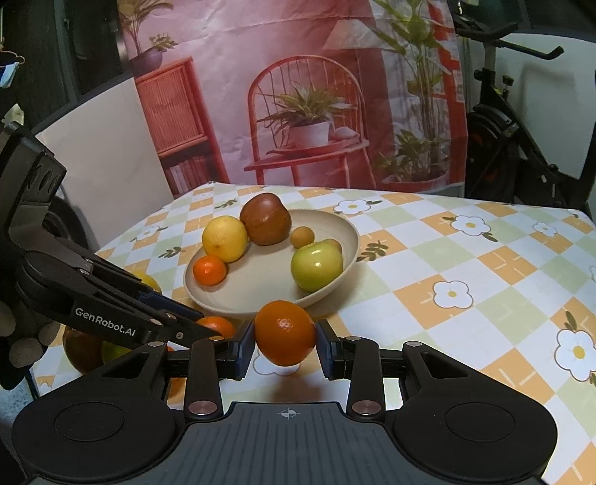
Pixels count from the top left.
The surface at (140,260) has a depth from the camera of 16.3 inches.
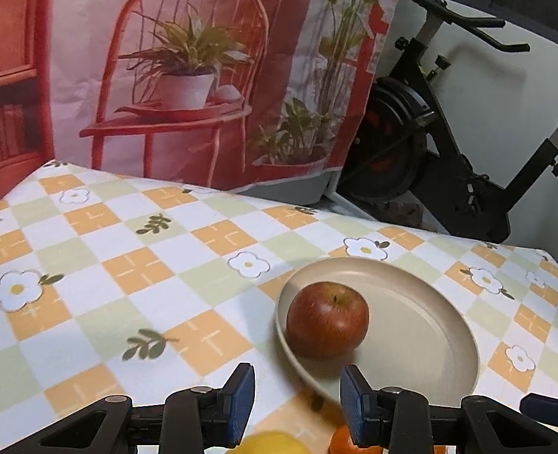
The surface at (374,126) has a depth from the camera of 54.8 inches.
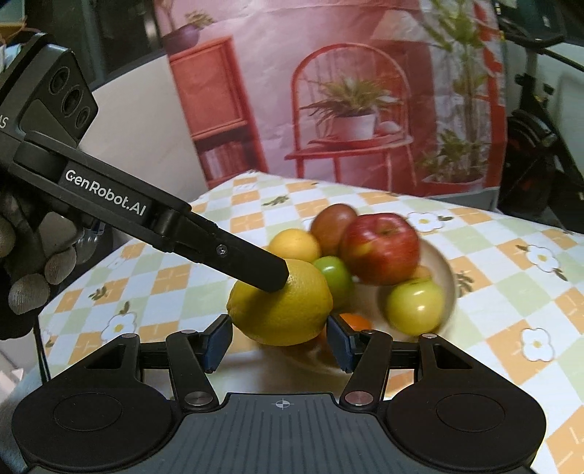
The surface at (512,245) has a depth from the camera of 9.8 inches.
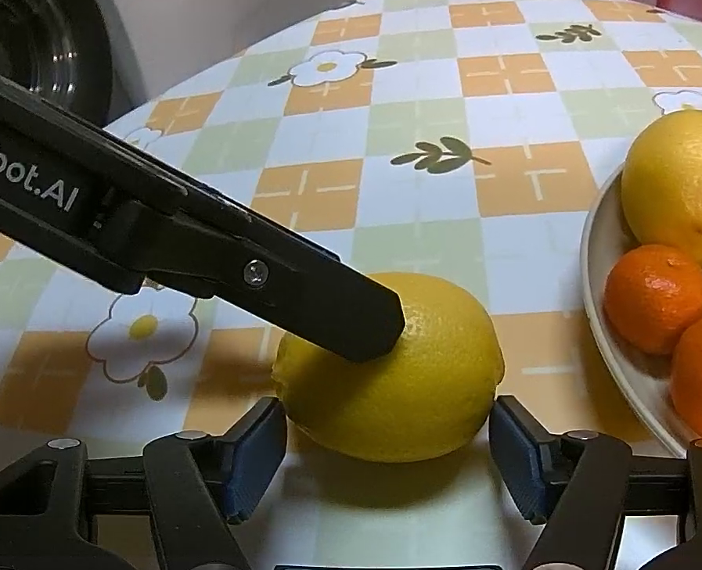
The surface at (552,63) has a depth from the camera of 13.0 inches.
